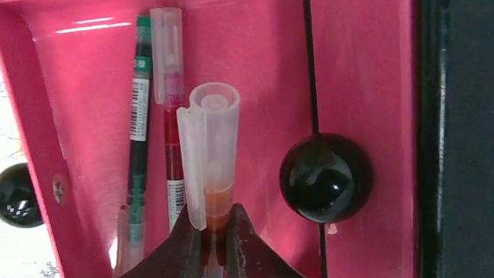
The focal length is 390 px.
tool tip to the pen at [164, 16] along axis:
8.6 centimetres
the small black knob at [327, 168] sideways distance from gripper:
right by 3.6 centimetres
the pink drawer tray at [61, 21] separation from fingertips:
11.2 centimetres
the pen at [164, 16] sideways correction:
left by 2.4 centimetres
